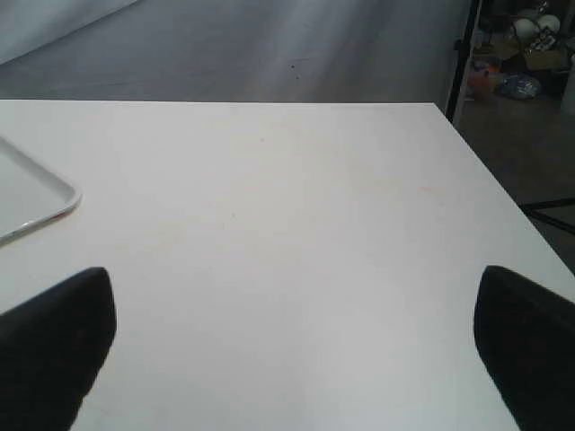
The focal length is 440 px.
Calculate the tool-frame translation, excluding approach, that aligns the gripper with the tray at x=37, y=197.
Left 0.256 meters, then down 0.088 meters.

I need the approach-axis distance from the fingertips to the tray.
About 0.336 meters.

